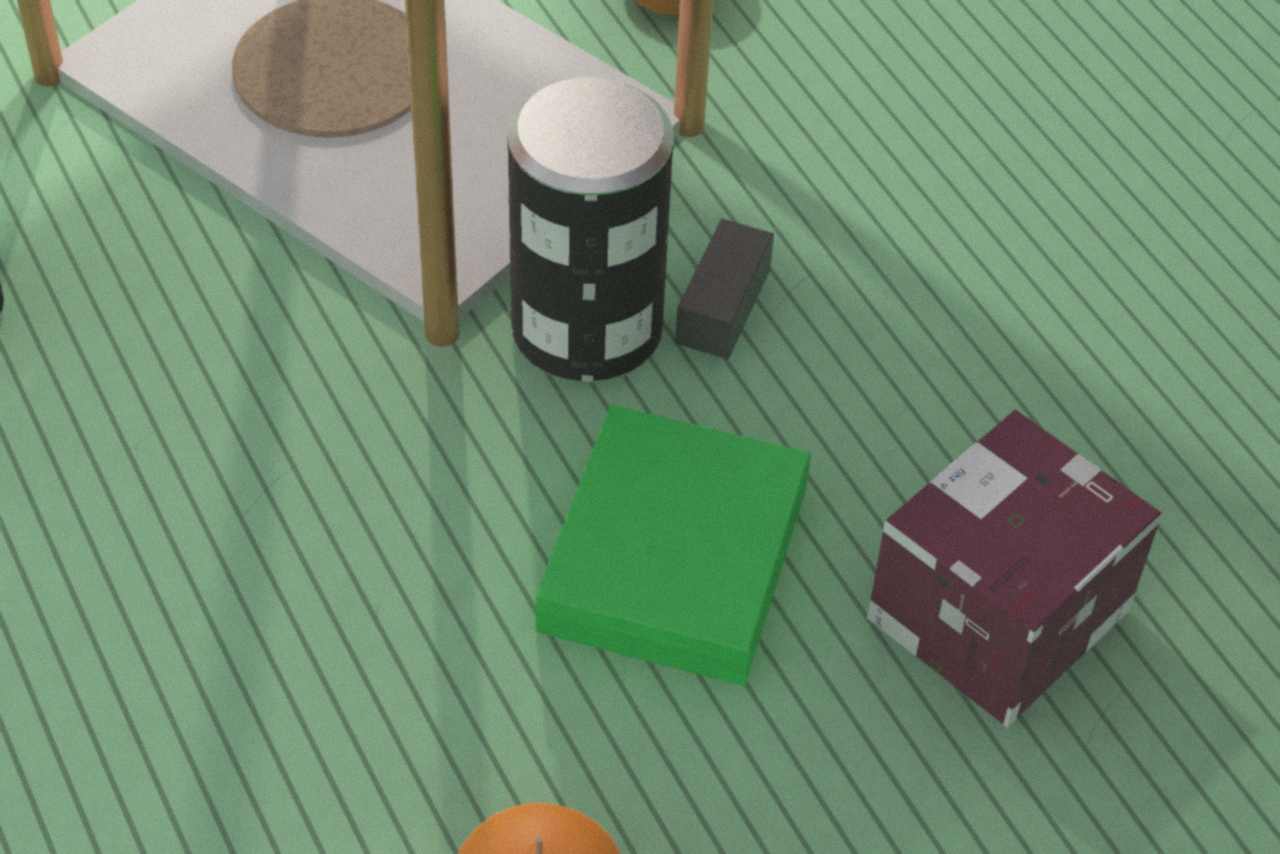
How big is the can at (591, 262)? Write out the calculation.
Real size ≈ 13.2 cm
Edge pixels: (591, 77), (591, 382)
Apparent size = 382 - 77 = 305 px
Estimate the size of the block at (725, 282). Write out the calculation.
Real size ≈ 6.2 cm
Edge pixels: (695, 349), (752, 227)
Apparent size = √((752 - 695)² + (349 - 227)²) = 135 px
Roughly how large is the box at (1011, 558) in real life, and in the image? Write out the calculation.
Real size ≈ 10.0 cm
Edge pixels: (929, 665), (1088, 461)
Apparent size = √((1088 - 929)² + (665 - 461)²) = 259 px
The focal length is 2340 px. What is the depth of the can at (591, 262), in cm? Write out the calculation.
Depth = focal length × real size / apparent size = 2340 × 13.2 / 305 = 101.3 cm
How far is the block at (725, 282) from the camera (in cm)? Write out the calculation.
Depth = focal length × real size / apparent size = 2340 × 6.2 / 135 = 107.5 cm
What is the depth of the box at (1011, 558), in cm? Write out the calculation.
Depth = focal length × real size / apparent size = 2340 × 10.0 / 259 = 90.3 cm
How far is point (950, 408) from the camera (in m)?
1.001
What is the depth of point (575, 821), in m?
0.808
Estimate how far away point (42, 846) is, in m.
0.856
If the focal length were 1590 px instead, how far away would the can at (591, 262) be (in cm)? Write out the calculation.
Depth = focal length × real size / apparent size = 1590 × 13.2 / 305 = 68.8 cm
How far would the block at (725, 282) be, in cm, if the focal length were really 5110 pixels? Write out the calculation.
Depth = focal length × real size / apparent size = 5110 × 6.2 / 135 = 234.7 cm
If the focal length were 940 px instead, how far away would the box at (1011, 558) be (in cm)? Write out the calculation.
Depth = focal length × real size / apparent size = 940 × 10.0 / 259 = 36.3 cm
